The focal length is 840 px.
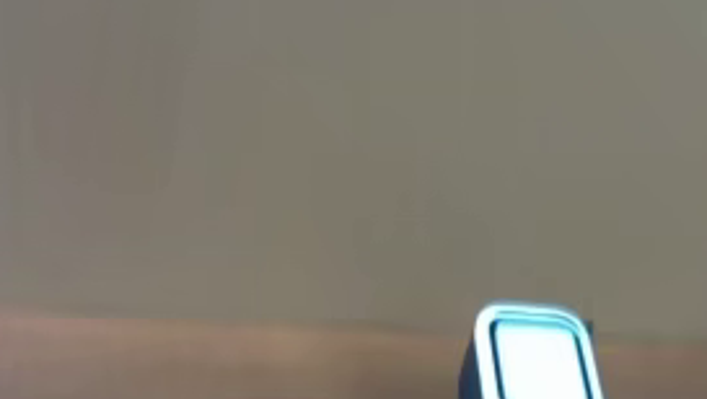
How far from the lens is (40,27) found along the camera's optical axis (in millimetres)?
548

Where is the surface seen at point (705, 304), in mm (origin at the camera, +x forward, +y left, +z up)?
(729, -323, -95)

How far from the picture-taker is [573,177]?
638mm

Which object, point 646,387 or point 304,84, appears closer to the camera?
point 304,84

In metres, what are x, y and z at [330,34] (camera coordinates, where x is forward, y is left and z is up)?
(0.565, 0.011, 0.104)

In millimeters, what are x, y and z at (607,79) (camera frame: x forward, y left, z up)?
(597, -183, 88)

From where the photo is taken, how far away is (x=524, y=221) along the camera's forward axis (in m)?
0.66

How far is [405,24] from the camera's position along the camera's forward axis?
564 millimetres

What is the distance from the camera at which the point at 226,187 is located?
0.62 m

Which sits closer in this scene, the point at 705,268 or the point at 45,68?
the point at 45,68

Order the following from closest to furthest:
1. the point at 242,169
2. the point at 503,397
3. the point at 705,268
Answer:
the point at 503,397 < the point at 242,169 < the point at 705,268

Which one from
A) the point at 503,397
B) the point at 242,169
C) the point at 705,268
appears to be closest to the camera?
the point at 503,397

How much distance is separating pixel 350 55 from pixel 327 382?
0.24 meters

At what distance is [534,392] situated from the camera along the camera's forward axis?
54.6 cm

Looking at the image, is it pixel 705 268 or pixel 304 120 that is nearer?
pixel 304 120

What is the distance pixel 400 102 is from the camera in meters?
0.59

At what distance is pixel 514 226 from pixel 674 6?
20.4 centimetres

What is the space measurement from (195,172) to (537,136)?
24.0 centimetres

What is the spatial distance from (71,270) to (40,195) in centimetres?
6.2

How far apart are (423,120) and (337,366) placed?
198 millimetres

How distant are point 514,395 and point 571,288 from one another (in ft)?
0.60

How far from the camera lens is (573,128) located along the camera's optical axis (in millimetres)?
616

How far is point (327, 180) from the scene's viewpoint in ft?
2.04
